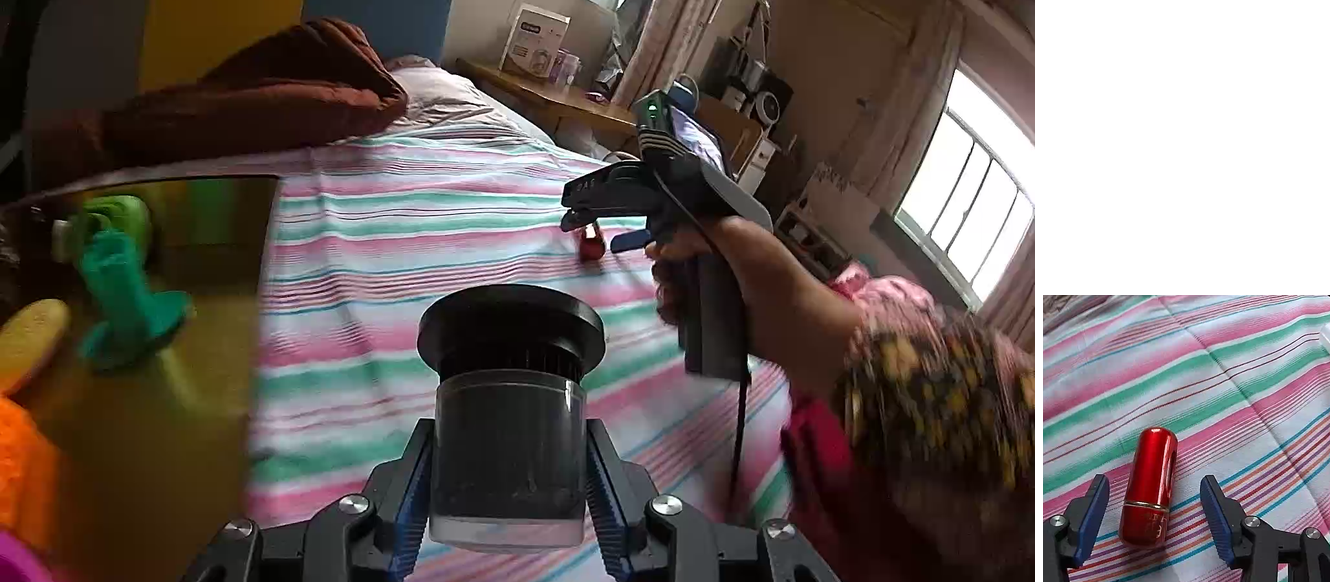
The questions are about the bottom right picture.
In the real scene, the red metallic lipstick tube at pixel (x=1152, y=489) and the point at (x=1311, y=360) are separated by 7.6 in, point to point.
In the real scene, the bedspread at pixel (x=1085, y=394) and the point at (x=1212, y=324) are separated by 5.8 in, point to point.
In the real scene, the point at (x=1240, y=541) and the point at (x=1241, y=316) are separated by 9.0 in, point to point.
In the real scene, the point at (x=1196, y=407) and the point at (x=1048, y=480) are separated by 4.9 in, point to point.
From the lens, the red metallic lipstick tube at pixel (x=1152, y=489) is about 4.4 in away.
